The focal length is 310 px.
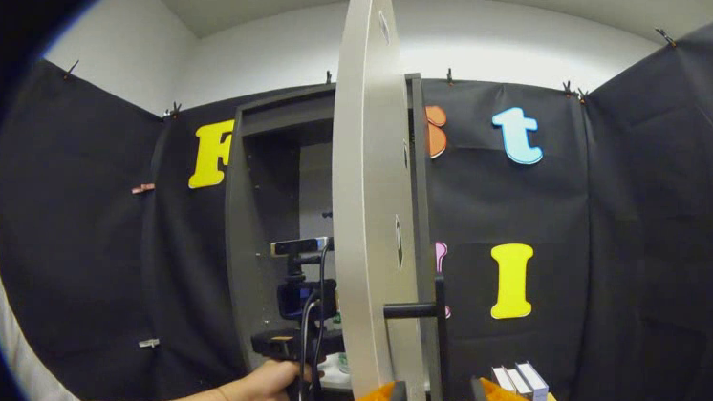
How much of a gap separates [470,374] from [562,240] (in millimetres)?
688

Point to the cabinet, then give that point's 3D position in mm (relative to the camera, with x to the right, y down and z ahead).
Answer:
(269, 179), at (-225, -66, 764)

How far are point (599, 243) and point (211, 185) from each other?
5.040 ft

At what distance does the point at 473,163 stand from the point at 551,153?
32.7cm

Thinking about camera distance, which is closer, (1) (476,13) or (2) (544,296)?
(2) (544,296)

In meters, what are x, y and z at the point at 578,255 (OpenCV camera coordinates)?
(0.816, 0.212, 0.901)

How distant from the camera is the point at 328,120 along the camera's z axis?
61.7cm

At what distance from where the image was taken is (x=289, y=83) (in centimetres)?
132.5

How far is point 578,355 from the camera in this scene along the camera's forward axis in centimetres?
81.5

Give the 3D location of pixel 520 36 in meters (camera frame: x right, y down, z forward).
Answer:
(0.736, -0.994, 1.196)

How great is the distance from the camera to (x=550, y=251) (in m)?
0.933

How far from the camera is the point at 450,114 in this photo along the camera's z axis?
111.8 centimetres

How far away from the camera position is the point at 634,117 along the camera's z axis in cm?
69.7

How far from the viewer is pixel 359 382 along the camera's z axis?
0.390 ft

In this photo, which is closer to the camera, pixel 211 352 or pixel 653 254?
pixel 653 254

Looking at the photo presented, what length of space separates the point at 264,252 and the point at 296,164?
348mm

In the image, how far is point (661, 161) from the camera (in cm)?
58.0

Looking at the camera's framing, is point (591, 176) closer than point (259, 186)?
No

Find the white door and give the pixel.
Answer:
(373, 179)
